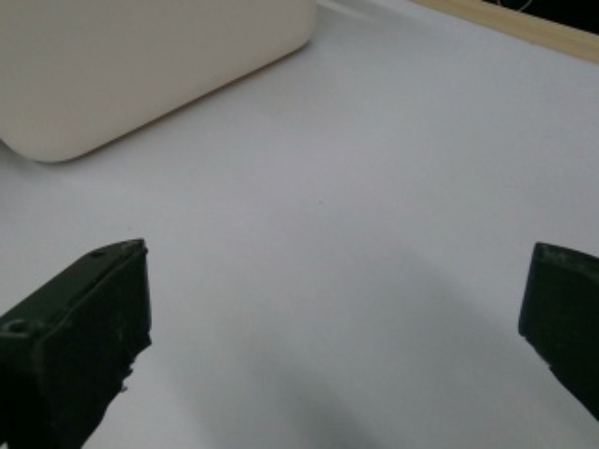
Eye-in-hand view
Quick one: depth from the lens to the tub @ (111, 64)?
The tub @ (111, 64) sits about 22.9 cm away.

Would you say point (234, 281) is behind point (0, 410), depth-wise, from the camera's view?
yes

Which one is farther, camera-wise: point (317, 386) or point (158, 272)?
Point (158, 272) is the farther one.

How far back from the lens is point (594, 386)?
Approximately 7.3 cm.

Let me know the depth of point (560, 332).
7.9 cm, roughly.

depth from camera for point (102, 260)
Estimated at 7.7 cm.

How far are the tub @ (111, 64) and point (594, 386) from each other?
The distance is about 25.4 cm.

